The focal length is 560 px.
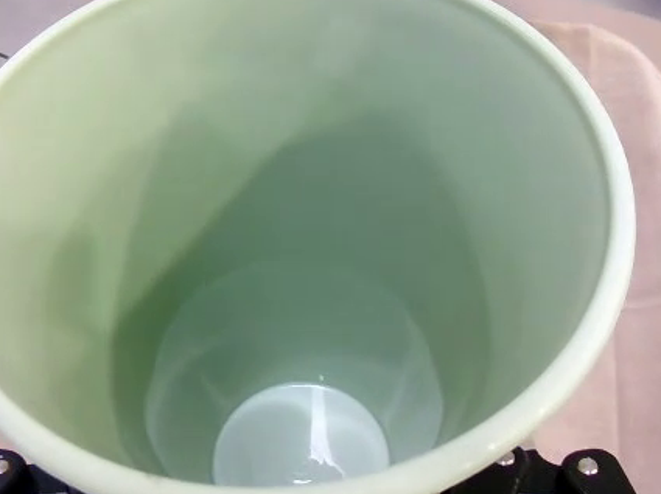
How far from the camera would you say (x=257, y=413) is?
175mm

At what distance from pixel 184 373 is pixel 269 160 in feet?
0.217

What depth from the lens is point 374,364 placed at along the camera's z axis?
0.164m

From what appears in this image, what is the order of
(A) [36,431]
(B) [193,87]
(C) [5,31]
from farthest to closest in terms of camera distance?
(C) [5,31] > (B) [193,87] > (A) [36,431]

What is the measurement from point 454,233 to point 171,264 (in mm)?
68

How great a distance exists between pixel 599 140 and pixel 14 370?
9.5 centimetres

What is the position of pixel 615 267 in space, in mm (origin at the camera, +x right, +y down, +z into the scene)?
(37, 3, 68)

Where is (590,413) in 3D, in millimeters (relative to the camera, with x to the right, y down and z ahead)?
(99, 64, 194)

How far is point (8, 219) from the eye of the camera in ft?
0.288

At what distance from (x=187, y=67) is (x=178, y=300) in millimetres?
61

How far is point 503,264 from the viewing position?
0.108 m

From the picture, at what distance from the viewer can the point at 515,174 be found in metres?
0.100

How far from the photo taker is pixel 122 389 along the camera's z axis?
0.398 feet

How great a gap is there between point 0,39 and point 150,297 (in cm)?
237.5

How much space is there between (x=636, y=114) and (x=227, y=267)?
0.261 m

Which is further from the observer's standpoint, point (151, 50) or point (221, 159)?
point (221, 159)

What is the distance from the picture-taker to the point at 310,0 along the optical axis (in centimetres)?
10.6

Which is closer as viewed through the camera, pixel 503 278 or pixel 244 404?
pixel 503 278

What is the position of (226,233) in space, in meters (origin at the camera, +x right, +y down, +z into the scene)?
(-0.026, -0.003, 0.140)

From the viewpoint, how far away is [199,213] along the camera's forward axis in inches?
5.20

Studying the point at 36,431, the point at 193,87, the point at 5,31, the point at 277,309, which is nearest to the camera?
the point at 36,431

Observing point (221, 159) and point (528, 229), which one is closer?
point (528, 229)

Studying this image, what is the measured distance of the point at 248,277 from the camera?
0.151 metres
